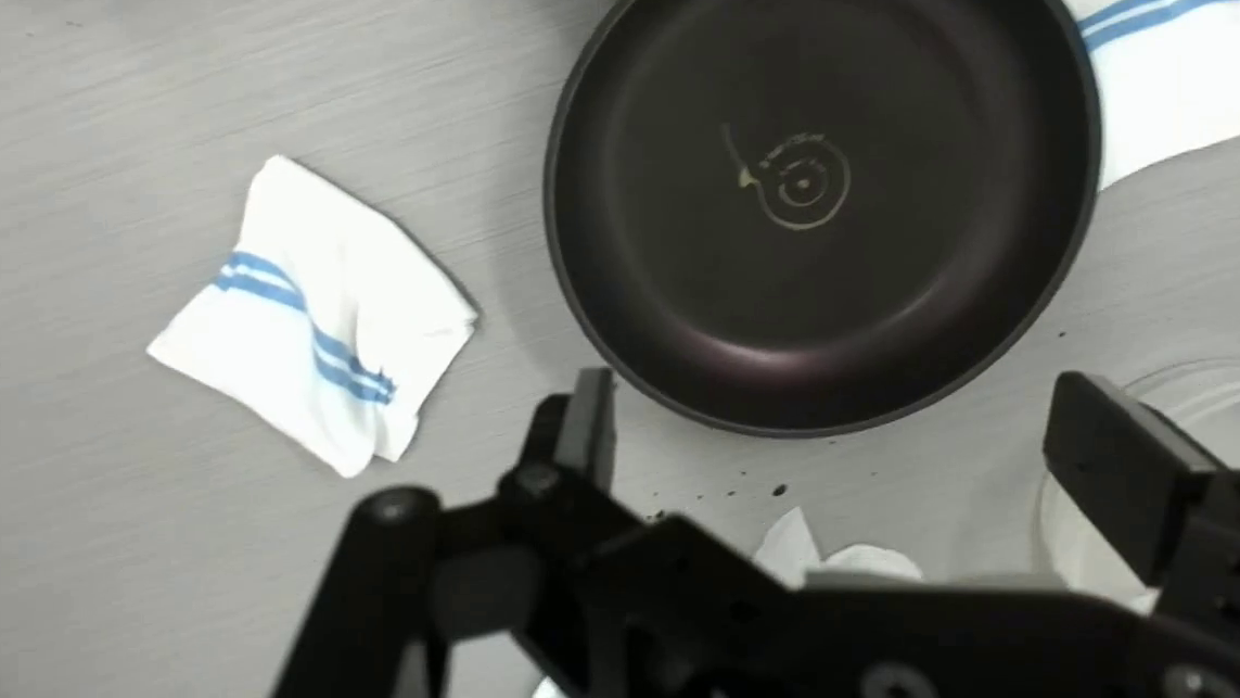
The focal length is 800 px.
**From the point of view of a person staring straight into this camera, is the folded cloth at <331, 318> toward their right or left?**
right

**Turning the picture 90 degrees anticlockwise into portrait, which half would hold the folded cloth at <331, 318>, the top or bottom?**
bottom

